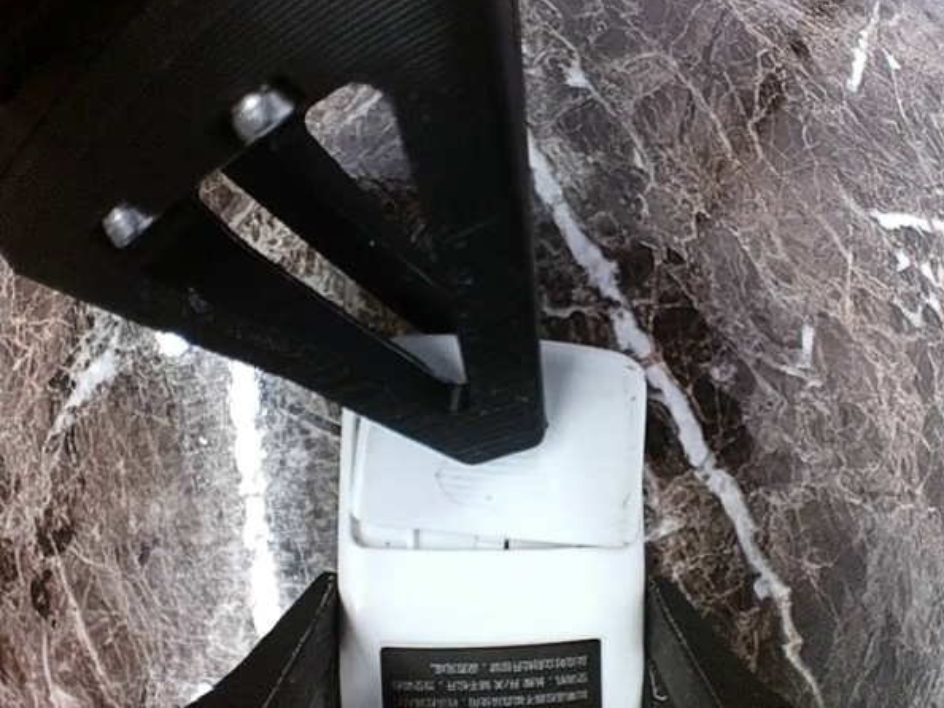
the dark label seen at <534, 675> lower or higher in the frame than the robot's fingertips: lower
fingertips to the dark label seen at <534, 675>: 0.7in
